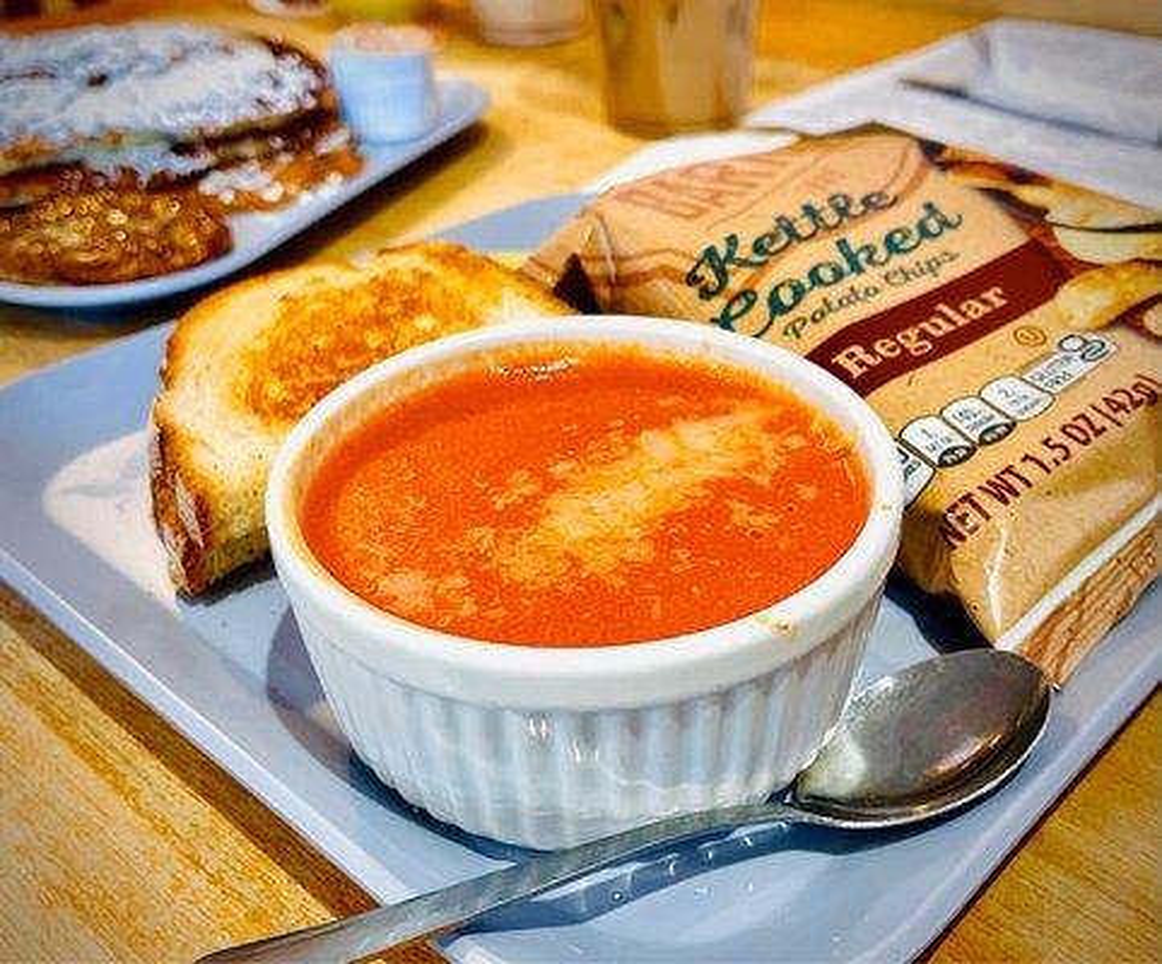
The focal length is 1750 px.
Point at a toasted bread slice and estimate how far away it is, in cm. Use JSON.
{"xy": [290, 374], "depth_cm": 43.4}
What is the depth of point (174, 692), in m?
0.352
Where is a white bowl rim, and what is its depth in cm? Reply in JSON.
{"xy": [618, 659], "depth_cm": 29.6}
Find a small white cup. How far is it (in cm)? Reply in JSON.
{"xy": [384, 83], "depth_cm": 63.7}
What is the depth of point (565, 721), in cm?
30.2
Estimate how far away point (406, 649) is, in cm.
30.3
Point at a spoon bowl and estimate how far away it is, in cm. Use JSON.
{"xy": [929, 738], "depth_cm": 33.4}
